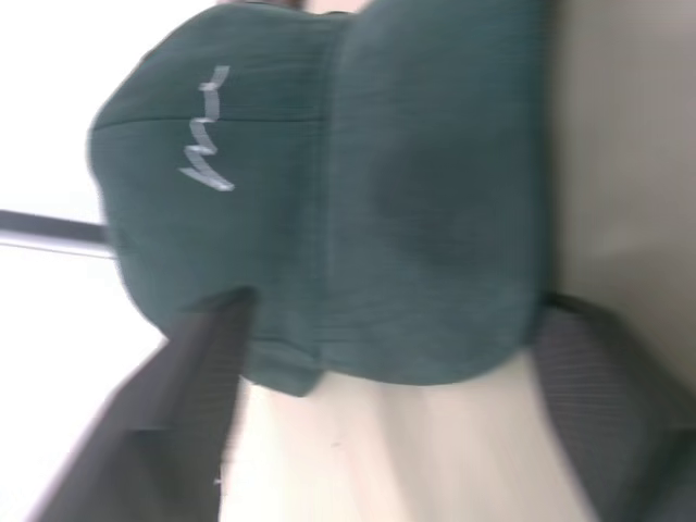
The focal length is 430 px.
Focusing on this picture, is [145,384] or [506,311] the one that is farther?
[506,311]

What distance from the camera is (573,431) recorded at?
0.079 meters

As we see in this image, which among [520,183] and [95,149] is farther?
[95,149]

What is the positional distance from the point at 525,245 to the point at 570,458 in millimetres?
42

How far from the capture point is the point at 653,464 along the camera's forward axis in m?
0.063

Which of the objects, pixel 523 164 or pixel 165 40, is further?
pixel 165 40

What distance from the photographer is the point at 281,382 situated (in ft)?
0.603

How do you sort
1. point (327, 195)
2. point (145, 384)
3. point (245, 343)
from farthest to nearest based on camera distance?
point (327, 195), point (245, 343), point (145, 384)

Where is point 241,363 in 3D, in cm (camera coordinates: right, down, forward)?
(-2.2, 2.1, 8.8)

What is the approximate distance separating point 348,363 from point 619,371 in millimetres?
90

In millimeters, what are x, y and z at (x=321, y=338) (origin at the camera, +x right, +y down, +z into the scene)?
(-9, 26, 150)

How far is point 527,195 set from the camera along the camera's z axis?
0.090m

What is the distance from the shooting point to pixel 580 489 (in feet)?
0.248

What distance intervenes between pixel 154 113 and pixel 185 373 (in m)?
0.112

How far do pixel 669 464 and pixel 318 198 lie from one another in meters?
0.105

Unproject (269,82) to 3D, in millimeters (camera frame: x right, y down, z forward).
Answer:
(-26, -59, 141)

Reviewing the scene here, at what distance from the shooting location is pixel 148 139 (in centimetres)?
14.7

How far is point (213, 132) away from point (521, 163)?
9.9 cm

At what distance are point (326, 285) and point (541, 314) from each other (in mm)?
69

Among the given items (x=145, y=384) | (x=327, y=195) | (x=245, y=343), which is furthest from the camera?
(x=327, y=195)

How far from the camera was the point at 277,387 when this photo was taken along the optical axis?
0.187 metres

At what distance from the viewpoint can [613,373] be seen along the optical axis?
69 millimetres

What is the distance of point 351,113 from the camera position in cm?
12.1
